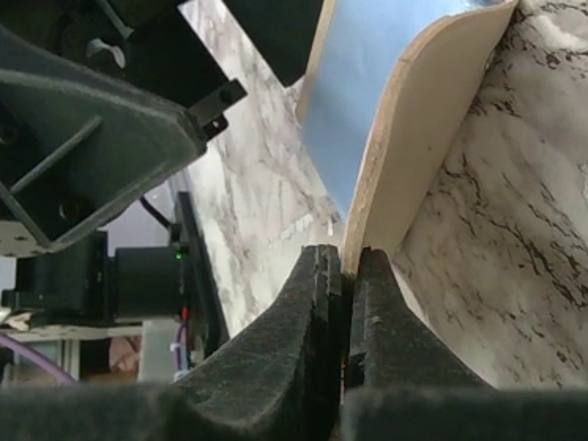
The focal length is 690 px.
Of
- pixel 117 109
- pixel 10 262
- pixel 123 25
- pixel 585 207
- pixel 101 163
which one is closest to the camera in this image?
pixel 585 207

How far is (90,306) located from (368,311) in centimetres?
47.7

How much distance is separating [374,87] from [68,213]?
0.106 metres

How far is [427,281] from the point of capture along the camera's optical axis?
20.7 cm

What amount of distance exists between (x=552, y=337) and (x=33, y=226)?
16.2 cm

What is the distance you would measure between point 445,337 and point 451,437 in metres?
0.172

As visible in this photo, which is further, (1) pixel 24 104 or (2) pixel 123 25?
(2) pixel 123 25

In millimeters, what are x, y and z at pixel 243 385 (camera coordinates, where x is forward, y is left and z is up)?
(78, 5, -18)

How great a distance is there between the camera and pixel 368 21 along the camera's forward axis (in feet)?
0.658

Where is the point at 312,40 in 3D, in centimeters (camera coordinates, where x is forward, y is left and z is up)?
(25.4, -0.8, 6.8)

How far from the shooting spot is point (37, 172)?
0.721ft

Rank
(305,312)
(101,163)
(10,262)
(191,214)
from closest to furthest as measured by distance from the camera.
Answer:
(305,312) < (101,163) < (10,262) < (191,214)

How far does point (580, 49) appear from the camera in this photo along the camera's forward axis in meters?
0.139

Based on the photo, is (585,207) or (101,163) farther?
(101,163)

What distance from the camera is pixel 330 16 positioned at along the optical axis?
223 mm

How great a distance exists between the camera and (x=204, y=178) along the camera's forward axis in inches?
22.65

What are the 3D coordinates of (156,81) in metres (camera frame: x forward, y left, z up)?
(0.277, 0.054, 0.056)

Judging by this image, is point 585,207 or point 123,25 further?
point 123,25

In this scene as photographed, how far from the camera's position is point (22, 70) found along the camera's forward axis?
0.651 ft

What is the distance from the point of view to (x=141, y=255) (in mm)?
581

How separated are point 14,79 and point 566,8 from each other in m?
0.148

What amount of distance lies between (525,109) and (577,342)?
0.056m

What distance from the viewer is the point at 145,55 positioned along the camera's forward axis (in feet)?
0.896
